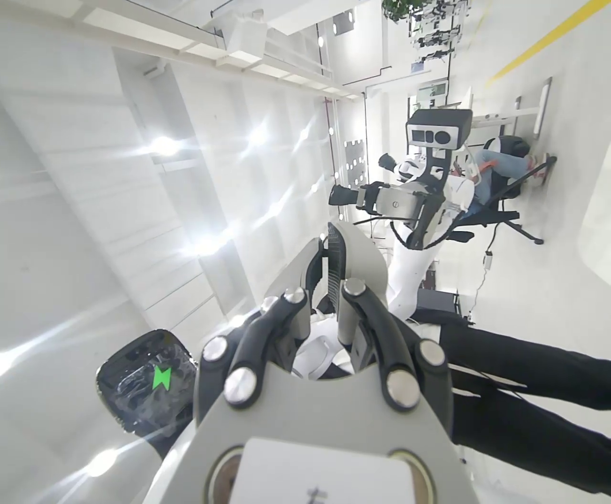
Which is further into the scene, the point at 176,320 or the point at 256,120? the point at 256,120
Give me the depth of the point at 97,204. 3.31 m
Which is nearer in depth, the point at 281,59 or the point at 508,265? the point at 508,265
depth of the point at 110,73 3.39 m
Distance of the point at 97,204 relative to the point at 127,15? 2.88 m
